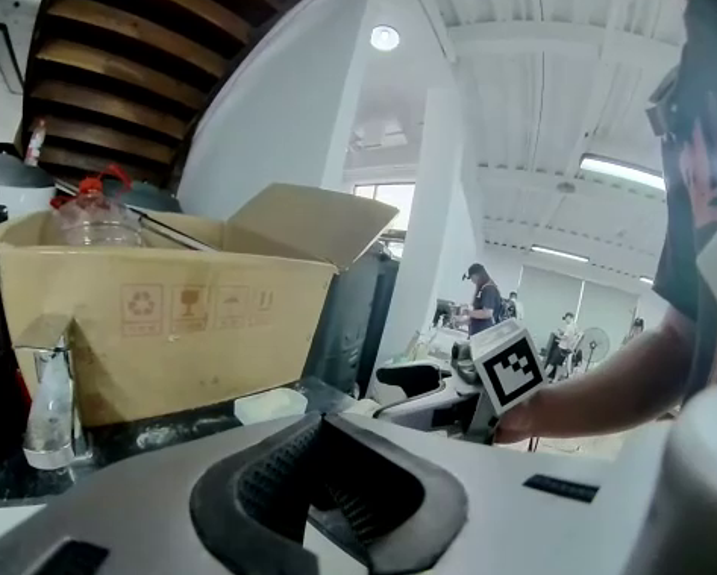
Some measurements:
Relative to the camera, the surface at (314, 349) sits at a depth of 1069 millimeters.
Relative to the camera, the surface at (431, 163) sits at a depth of 1450 millimeters.
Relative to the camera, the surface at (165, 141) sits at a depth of 1306 millimeters.
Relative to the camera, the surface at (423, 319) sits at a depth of 1399 millimeters.
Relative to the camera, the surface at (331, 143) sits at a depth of 742 millimeters.
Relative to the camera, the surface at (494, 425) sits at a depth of 200 millimeters.
